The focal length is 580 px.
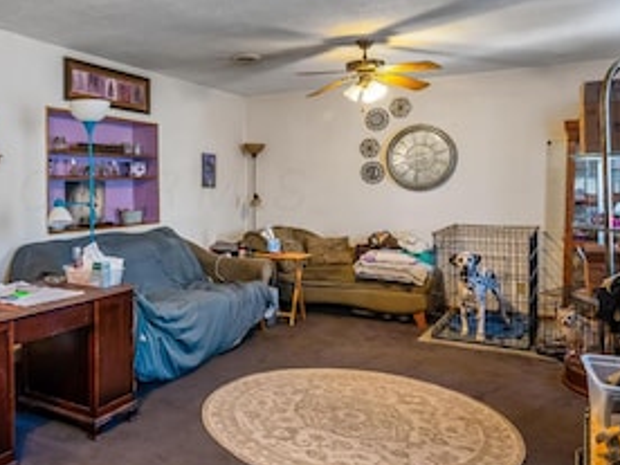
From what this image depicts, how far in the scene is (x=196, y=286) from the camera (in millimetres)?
4893

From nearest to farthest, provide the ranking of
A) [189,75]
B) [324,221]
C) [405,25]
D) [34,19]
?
[34,19] < [405,25] < [189,75] < [324,221]

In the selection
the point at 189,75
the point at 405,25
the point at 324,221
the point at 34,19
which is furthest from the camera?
the point at 324,221

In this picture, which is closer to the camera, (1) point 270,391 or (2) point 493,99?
(1) point 270,391

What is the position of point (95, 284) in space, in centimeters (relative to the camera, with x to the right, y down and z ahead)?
(-120, 29, 309)

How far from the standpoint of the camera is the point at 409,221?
6675 millimetres

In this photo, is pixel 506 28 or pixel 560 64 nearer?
pixel 506 28

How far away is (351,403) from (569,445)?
1069mm

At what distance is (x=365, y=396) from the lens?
3.89m

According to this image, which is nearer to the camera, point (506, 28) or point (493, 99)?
point (506, 28)

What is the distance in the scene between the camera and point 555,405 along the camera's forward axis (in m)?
3.99

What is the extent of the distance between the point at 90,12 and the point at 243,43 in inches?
52.9

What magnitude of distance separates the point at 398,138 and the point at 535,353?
2.55 metres

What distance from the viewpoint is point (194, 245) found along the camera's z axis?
18.5ft

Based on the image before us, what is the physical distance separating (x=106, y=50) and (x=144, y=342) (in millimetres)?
2357

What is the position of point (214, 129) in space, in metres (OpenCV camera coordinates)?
(-1.11, -1.17, 6.49)

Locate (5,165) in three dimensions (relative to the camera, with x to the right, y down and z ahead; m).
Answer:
(-2.12, -0.46, 3.69)

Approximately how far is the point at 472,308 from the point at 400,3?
3166 millimetres

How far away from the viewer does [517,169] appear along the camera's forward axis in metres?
6.35

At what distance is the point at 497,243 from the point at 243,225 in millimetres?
2701

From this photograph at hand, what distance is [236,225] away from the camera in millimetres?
7054

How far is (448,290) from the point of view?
6546 mm

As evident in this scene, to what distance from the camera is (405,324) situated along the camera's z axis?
5.90 metres
